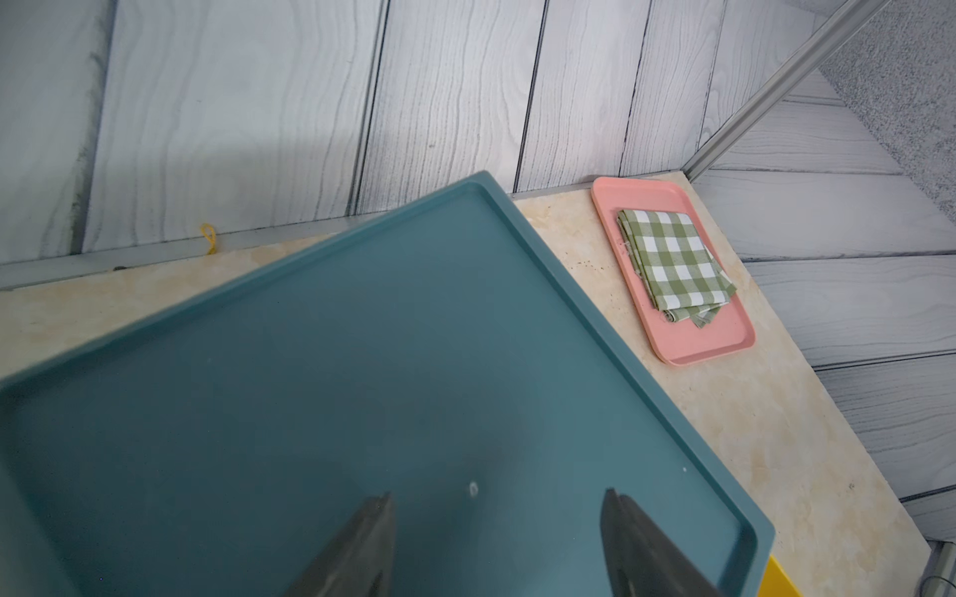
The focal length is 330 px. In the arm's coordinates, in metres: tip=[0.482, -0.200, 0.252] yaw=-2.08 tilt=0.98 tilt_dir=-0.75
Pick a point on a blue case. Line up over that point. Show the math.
Blue case: at (413, 361)
Spot straight below the gripper: (471, 504)
Offset right in the picture: about -0.023 m
Offset up in the picture: about 0.045 m
Picture right, in the arm's axes = (cos(yaw), sin(yaw)) = (cos(-2.08), sin(-2.08)) = (-0.487, -0.873)
Picture up, in the arm's axes = (-sin(yaw), cos(yaw)) = (0.873, -0.487)
Move = offset right * picture right + offset up * picture up = -0.023 * (-0.487, -0.873) + 0.045 * (0.873, -0.487) = (0.050, -0.002) m
Target = tip + move = (0.482, -0.200) + (0.050, -0.002) = (0.532, -0.202) m
Distance to move = sqrt(0.050^2 + (-0.002)^2) = 0.050 m
Lined up before moving (within 0.02 m)? 0.050 >= 0.02, so no
